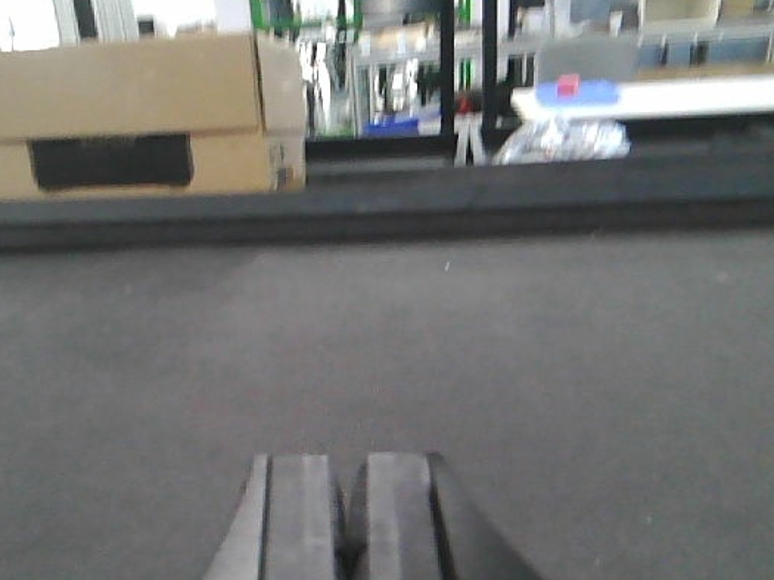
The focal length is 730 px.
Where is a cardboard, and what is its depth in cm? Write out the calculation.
Pixel: (70, 120)
Endpoints: (120, 43), (128, 193)
Size in pixels = √((128 − 120)² + (193 − 43)²) = 150 px
Actual size ≈ 21.1 cm
Distance from the camera = focal length × actual size / size in pixels = 730 × 21.1 / 150 = 102.7 cm
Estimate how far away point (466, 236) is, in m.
1.006
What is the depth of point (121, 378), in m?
0.711
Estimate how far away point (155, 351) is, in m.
0.761
